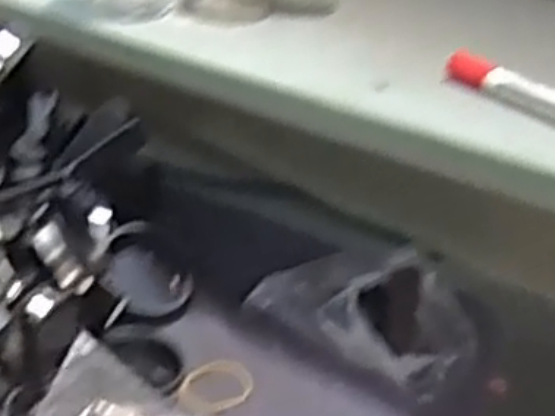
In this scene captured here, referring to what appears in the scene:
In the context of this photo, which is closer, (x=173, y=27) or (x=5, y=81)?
(x=5, y=81)

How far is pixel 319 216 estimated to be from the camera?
0.834 meters

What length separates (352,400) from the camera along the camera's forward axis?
2.074 ft

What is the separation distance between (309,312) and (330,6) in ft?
0.883

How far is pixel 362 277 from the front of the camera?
0.671m

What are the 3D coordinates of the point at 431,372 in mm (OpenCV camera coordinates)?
(105, 113, 657)

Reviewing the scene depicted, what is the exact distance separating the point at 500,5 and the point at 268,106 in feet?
1.184

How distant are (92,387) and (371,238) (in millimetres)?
309

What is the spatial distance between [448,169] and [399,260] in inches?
4.55

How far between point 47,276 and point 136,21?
21.9 centimetres

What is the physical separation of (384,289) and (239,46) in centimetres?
21.6

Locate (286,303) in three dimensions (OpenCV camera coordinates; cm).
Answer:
(0.6, 6.8, 67.9)

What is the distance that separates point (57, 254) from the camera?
608 millimetres

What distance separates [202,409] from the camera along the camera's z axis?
2.007 feet

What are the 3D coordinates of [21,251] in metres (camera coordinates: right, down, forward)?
(-0.165, 0.028, 0.614)

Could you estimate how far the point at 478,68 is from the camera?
25.18 inches

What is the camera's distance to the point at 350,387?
0.642m

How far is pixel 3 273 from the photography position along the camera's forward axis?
588mm

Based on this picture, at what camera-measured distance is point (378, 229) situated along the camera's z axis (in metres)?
0.804
